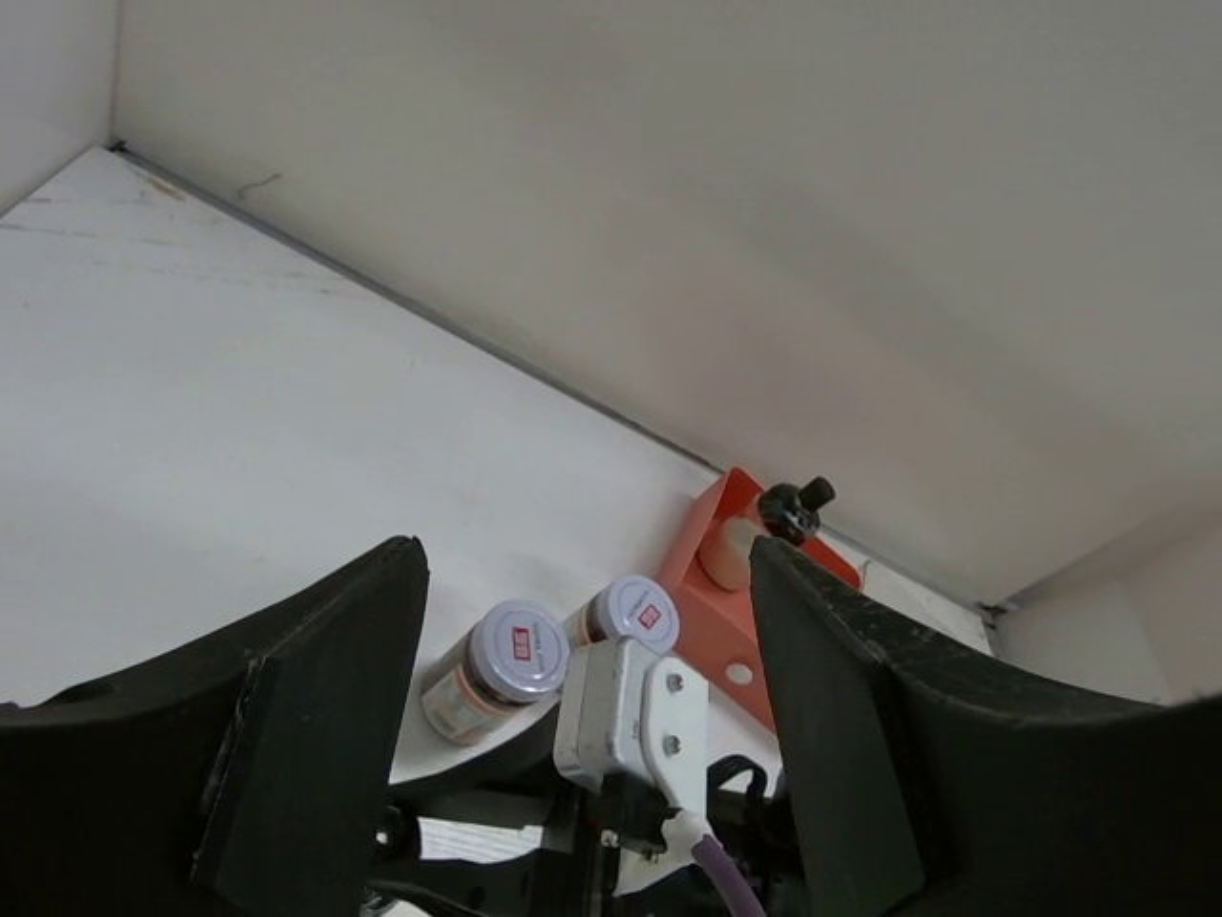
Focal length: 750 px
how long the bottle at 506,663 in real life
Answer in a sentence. My estimate is 0.107 m.
